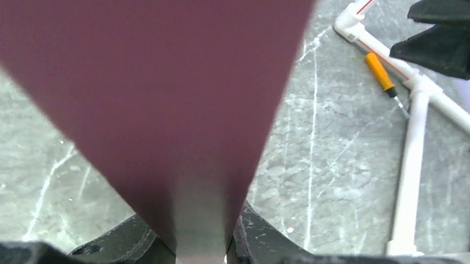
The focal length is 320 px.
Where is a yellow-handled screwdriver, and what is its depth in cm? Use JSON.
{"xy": [371, 60], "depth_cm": 56.5}
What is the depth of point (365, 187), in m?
0.45
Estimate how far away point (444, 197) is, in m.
0.52
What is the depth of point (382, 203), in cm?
45.5
